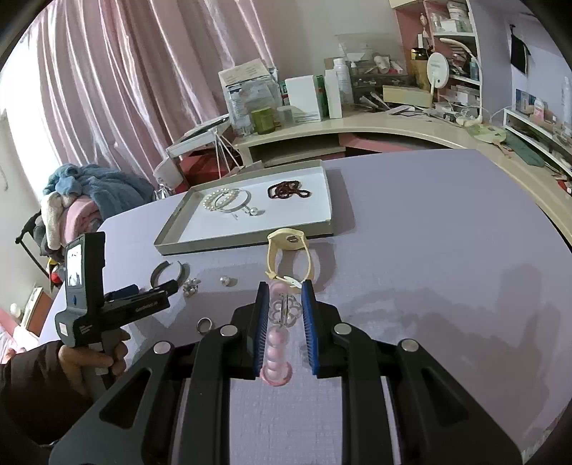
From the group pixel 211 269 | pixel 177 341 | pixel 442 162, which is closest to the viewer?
pixel 177 341

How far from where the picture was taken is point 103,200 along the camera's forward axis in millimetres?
803

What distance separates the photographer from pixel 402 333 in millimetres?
173

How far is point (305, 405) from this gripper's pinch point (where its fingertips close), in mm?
115

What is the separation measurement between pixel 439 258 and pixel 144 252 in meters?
0.491

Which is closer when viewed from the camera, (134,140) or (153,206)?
(153,206)

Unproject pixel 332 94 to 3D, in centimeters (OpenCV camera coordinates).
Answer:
(17.4, -51.4, 69.5)

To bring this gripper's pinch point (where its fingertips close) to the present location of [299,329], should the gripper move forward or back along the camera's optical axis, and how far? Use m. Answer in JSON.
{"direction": "forward", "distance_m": 0.076}

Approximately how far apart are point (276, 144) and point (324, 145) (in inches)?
7.67

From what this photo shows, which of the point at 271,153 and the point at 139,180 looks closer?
the point at 271,153

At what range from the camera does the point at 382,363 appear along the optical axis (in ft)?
0.210

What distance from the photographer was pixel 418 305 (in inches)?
7.42

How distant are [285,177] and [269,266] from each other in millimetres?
236

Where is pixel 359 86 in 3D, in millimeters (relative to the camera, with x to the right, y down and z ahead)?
(334, -665, 798)

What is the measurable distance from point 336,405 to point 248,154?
761 millimetres

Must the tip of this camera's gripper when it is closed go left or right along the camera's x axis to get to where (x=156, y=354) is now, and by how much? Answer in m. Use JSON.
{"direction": "left", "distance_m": 0.048}

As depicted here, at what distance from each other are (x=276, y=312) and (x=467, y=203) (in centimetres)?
34.9

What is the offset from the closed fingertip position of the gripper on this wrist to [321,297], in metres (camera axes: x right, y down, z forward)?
(0.037, 0.033, 0.098)

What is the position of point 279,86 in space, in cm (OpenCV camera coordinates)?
(-2.4, -56.7, 71.7)

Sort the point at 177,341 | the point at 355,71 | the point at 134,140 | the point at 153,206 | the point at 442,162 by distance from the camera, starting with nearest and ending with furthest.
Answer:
the point at 177,341, the point at 442,162, the point at 153,206, the point at 355,71, the point at 134,140

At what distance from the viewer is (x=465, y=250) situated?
0.213 metres

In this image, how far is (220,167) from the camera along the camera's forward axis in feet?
2.493

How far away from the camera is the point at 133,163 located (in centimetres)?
105.7

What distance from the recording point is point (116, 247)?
0.422m

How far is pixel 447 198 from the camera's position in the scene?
0.287 metres

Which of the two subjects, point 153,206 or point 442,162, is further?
point 153,206

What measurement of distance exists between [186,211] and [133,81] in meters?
0.941
